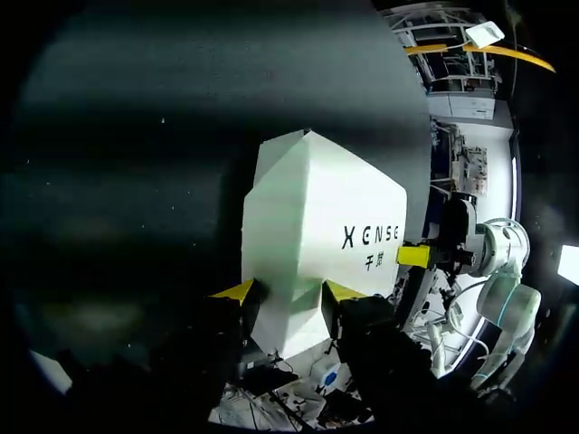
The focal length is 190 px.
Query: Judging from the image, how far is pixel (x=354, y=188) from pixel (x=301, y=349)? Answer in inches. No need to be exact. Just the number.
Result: 5
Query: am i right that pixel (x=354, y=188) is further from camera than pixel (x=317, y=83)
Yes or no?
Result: no
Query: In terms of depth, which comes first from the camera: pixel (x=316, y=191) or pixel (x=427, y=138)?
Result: pixel (x=316, y=191)
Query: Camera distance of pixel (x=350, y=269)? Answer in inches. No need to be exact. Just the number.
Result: 5
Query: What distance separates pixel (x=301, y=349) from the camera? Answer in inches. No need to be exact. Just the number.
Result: 4
